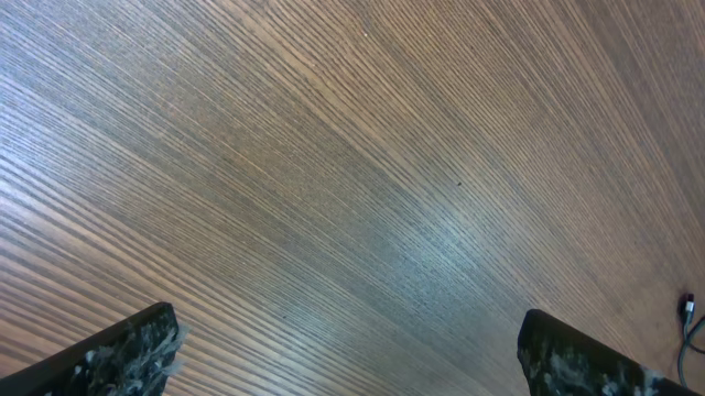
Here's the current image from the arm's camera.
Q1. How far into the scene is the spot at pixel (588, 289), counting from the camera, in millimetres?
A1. 308 mm.

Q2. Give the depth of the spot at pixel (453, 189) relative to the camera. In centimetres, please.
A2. 24.2 cm.

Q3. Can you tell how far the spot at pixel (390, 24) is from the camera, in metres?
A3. 0.197 m.

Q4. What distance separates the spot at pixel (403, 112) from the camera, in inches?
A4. 8.5 in.

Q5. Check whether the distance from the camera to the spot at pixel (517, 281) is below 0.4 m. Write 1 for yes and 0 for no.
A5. 1

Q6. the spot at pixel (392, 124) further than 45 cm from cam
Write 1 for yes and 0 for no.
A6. 0

